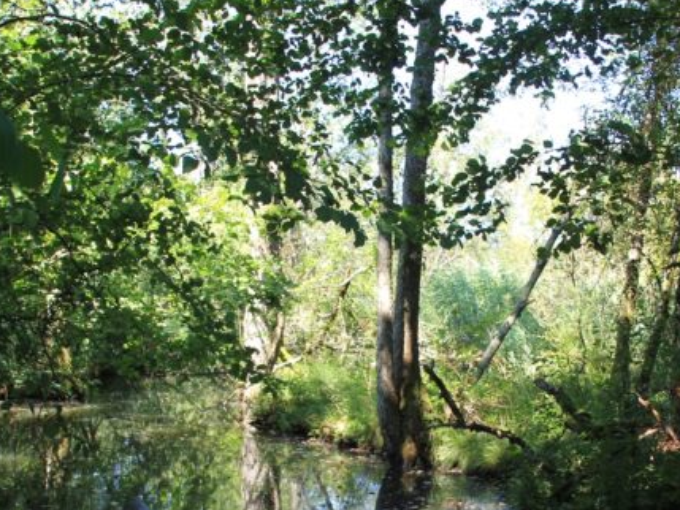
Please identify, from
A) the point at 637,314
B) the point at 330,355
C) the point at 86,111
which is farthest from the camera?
the point at 330,355

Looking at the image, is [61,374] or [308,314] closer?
[61,374]

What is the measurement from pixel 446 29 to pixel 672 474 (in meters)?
4.05

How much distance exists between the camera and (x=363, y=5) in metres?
6.57

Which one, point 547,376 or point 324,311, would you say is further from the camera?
point 324,311

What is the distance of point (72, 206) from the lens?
226 inches

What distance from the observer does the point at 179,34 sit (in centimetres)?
525

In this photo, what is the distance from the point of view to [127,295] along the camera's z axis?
8.18 metres

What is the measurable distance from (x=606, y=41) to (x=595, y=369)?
8.00m

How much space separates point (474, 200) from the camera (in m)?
6.33

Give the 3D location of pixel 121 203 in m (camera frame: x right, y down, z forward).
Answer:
(-1.38, -0.32, 5.87)

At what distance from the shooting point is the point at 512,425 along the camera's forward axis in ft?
42.5

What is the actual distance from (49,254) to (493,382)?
9.33 m

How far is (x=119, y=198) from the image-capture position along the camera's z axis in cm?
594

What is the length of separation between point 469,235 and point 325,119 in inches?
127

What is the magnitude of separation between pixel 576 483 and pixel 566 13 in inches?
181

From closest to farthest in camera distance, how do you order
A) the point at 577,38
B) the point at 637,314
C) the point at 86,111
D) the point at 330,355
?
1. the point at 86,111
2. the point at 577,38
3. the point at 637,314
4. the point at 330,355

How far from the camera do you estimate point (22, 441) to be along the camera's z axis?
15.4 meters

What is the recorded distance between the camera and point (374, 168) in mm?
25037

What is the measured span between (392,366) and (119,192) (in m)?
7.42

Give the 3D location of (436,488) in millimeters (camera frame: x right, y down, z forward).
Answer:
(1258, 3039, 11754)

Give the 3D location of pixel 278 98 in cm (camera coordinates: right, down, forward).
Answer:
(-41, -104, 616)

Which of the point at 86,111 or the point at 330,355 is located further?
the point at 330,355
